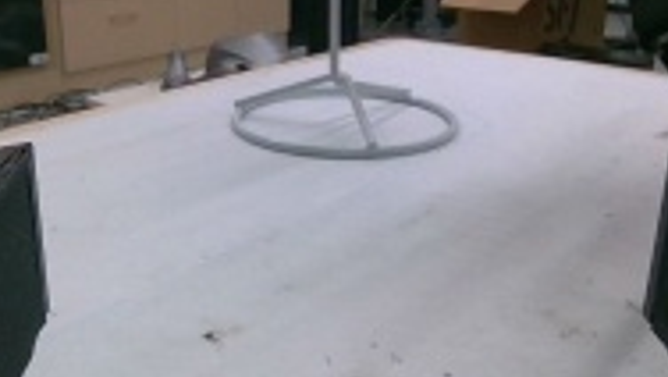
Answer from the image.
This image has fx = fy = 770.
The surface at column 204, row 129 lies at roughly 461 millimeters from the camera.
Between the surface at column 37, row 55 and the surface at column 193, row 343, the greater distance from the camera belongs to the surface at column 37, row 55.
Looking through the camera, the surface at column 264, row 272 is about 292 millimeters away.
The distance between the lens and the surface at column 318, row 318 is 263 millimeters.
